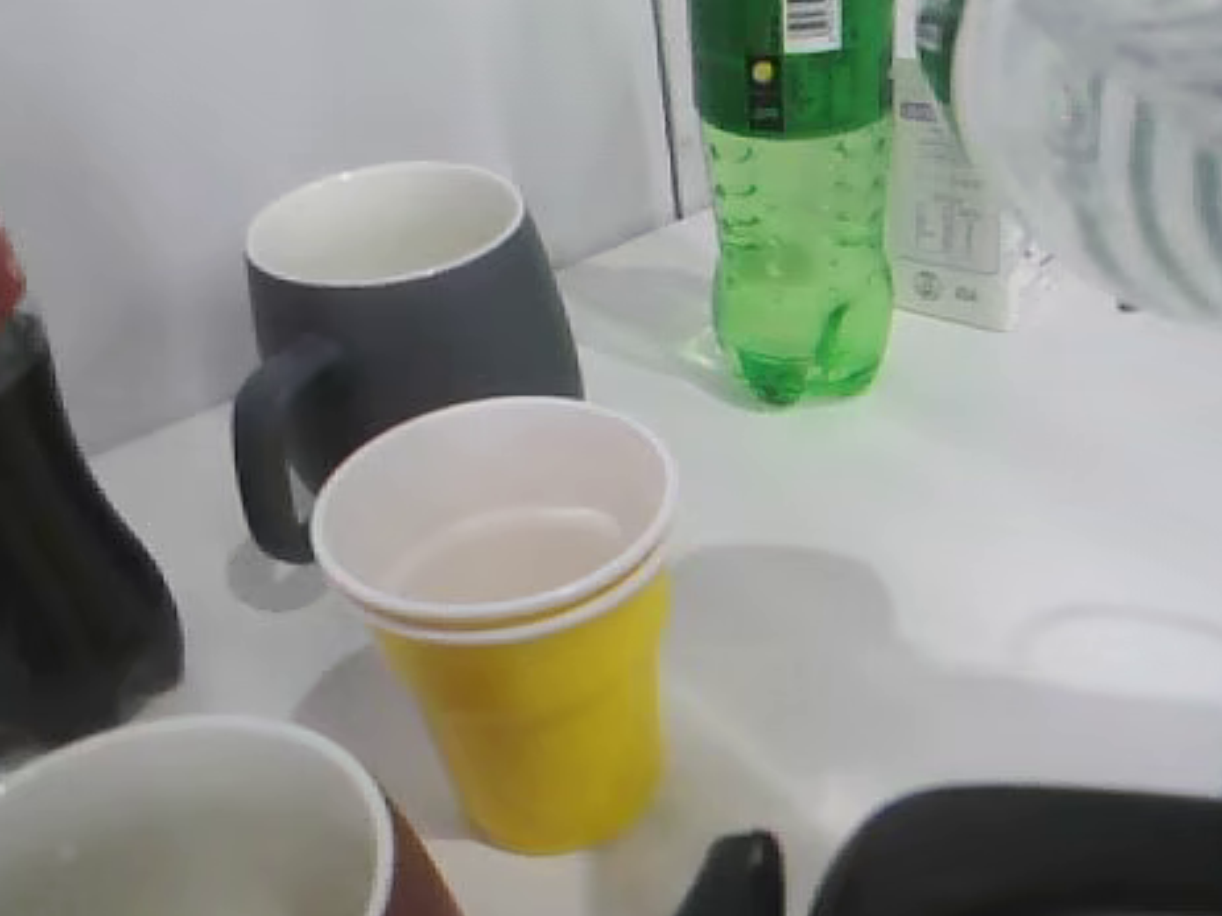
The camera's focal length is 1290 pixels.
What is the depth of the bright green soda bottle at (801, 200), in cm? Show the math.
True span ~ 5.5 cm
Edge pixels: (713, 200), (885, 200)
Span in pixels = 885 - 713 = 172 px
Distance = focal length * true span / span in pixels = 1290 * 5.5 / 172 = 41.2 cm
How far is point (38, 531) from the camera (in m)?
0.29
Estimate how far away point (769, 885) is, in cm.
10.5
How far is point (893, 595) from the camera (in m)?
0.36
